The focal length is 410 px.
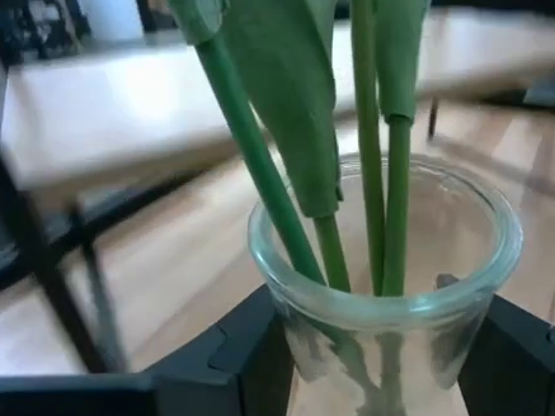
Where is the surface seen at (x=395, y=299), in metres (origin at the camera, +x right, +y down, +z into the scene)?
(0.019, 0.015, 0.064)

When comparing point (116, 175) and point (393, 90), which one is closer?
point (393, 90)

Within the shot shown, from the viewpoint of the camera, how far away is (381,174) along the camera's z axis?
0.08 metres

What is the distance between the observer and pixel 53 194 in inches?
6.10

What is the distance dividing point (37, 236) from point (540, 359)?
6.26 inches

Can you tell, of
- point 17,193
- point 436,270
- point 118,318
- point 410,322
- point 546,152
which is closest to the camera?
point 410,322

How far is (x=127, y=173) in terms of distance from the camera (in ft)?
0.55

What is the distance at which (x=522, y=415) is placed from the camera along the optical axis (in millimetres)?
61

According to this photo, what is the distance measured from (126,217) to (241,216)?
4.44 inches

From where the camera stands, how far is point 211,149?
0.601 feet

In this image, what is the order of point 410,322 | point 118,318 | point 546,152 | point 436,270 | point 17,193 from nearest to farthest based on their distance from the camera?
point 410,322
point 436,270
point 17,193
point 118,318
point 546,152

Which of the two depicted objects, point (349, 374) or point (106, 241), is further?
point (106, 241)

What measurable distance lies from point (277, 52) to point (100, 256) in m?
0.36

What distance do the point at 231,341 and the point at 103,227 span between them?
376mm

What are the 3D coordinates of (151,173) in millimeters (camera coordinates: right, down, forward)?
(-49, -14, 171)

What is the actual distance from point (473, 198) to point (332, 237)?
3.4cm

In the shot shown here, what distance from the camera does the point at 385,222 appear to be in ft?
0.28

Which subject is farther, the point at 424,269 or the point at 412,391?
the point at 424,269

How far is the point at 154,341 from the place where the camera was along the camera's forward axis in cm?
29.0

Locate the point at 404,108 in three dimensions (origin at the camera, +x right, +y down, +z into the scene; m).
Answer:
(0.024, -0.019, 0.076)

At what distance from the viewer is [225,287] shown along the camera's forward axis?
13.25 inches

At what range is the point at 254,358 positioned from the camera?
0.215ft

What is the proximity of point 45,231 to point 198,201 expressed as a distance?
0.30 metres
